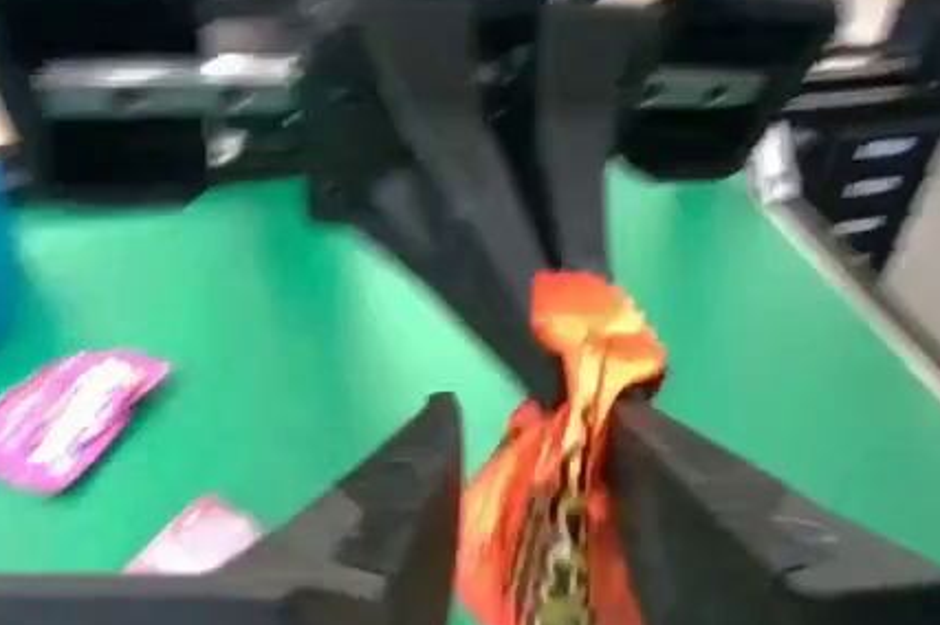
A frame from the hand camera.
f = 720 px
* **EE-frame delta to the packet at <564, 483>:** right: 0.1 inches, down: 0.2 inches, back: 0.4 inches
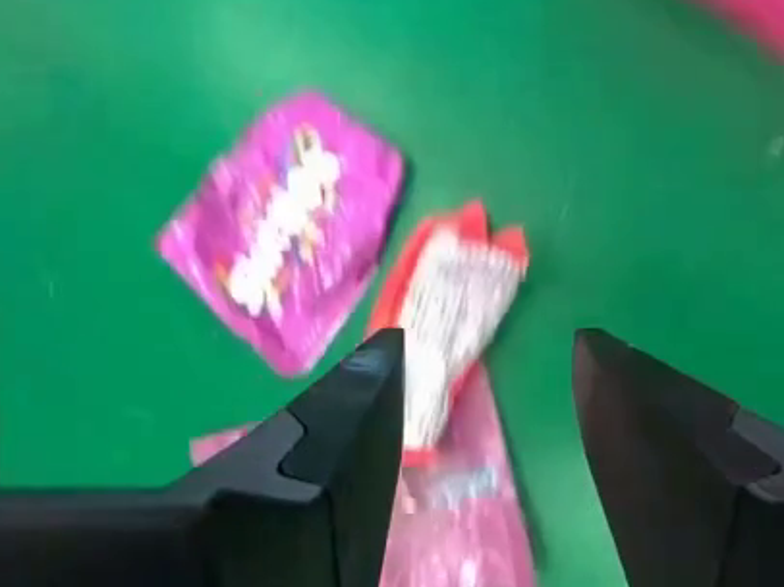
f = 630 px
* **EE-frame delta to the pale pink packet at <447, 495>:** left: 0.4 inches, down: 2.9 inches, forward: 2.0 inches
